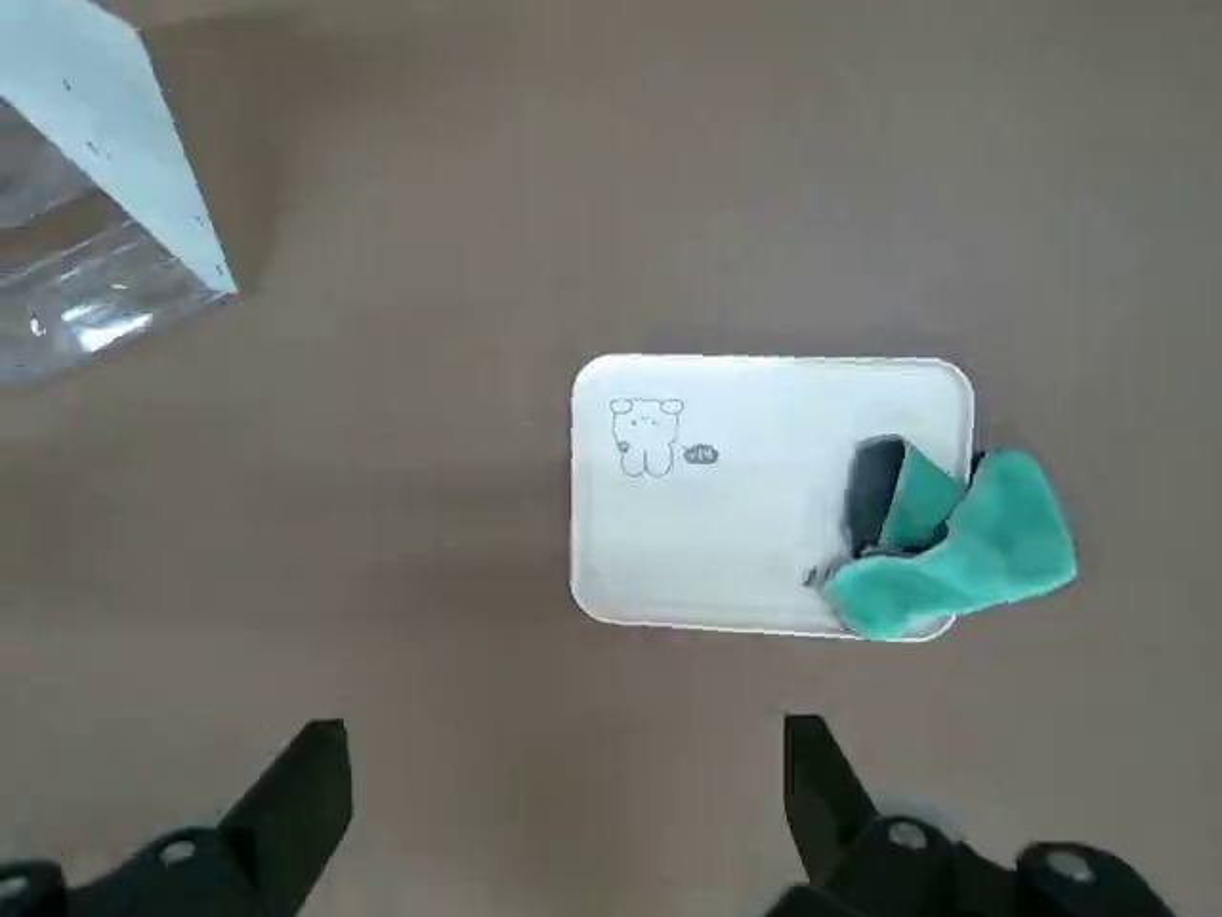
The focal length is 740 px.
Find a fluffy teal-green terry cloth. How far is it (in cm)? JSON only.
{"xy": [944, 545], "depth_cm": 52.6}
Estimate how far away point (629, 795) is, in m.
0.636
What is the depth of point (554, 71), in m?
0.583
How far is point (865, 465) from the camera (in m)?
0.571
